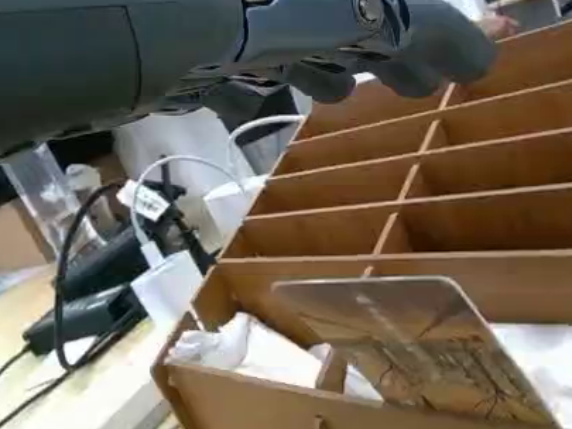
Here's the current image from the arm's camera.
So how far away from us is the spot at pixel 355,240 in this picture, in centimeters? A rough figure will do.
It's about 23 cm away.
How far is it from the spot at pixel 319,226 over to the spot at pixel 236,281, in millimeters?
About 44 mm.
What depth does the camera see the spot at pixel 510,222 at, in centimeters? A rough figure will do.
Approximately 18 cm.
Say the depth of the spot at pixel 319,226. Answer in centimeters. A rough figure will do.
It's about 23 cm away.
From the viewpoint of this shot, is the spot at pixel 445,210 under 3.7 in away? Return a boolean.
false
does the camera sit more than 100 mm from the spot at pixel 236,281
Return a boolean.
true
